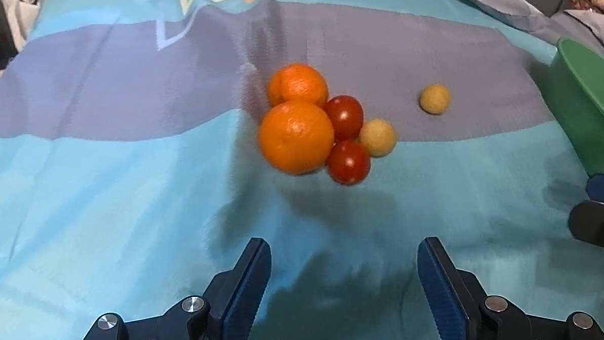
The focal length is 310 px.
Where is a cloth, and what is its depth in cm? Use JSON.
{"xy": [113, 141], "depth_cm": 17.8}
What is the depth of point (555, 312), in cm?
15.4
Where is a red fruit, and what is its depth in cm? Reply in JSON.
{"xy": [349, 161], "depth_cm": 19.2}
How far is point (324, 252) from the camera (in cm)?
15.1
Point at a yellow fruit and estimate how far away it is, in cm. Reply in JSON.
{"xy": [377, 136], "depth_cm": 21.0}
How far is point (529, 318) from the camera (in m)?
0.071
